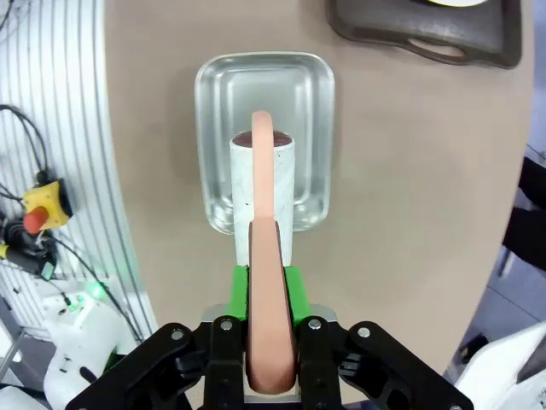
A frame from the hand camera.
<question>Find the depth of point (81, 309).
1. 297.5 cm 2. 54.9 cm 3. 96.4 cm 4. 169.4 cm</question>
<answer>2</answer>
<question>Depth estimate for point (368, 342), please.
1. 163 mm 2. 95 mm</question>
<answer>2</answer>
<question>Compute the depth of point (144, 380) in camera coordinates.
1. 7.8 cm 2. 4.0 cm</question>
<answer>1</answer>
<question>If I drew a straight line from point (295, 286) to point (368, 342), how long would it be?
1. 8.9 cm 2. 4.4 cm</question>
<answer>2</answer>
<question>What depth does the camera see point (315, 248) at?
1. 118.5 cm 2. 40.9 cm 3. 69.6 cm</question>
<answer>2</answer>
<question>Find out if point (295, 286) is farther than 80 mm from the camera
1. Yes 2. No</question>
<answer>1</answer>
